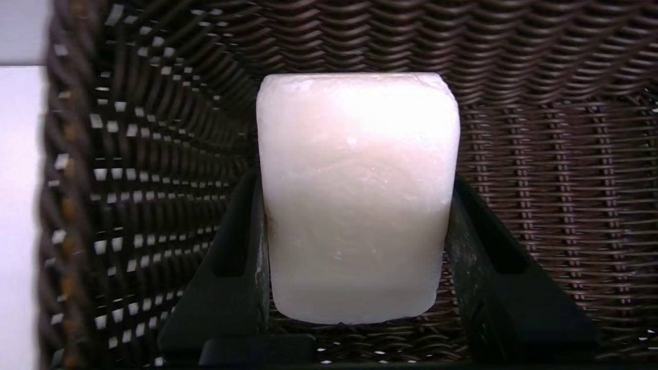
1. Work out how far the white block at (354,195) is from the camera's viewpoint. Give it in cm. A rough figure will do.
Close to 10 cm.
2. Do you know how wide the white block at (354,195) is (cm)? A rough figure will do.
I'd put it at 6 cm.
